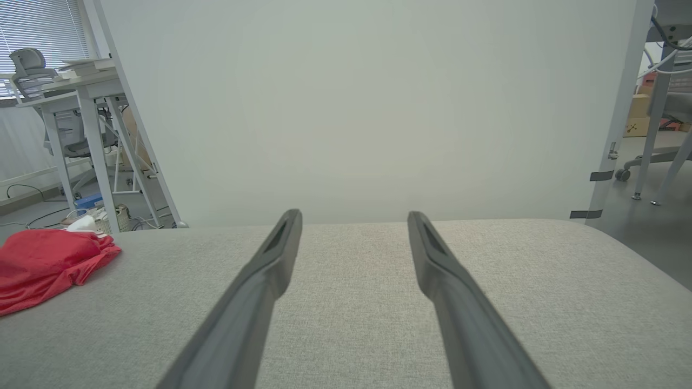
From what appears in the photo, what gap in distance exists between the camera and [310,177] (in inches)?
28.52

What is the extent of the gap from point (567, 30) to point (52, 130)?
2.267m

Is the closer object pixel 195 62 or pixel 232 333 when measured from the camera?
pixel 232 333

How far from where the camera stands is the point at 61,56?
249.2cm

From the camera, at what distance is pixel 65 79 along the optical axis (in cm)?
90.3

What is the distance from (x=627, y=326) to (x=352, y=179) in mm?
546

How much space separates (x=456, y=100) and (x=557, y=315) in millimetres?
442

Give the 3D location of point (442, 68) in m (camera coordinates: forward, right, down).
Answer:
(0.546, 0.202, -0.261)

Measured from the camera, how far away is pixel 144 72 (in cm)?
70.8

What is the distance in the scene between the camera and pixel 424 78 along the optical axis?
0.562m

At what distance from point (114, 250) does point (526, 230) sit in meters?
0.729

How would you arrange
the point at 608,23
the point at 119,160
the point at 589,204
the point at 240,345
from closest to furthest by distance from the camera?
the point at 240,345, the point at 608,23, the point at 589,204, the point at 119,160

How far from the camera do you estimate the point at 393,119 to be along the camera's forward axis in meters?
0.613

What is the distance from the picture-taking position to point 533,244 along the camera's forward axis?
394 millimetres

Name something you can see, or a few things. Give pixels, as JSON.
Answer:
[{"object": "garment", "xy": [46, 265]}]

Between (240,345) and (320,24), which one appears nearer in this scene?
(240,345)

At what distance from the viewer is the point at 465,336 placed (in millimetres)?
60

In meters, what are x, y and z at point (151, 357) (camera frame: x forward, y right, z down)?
(0.270, -0.203, 0.172)
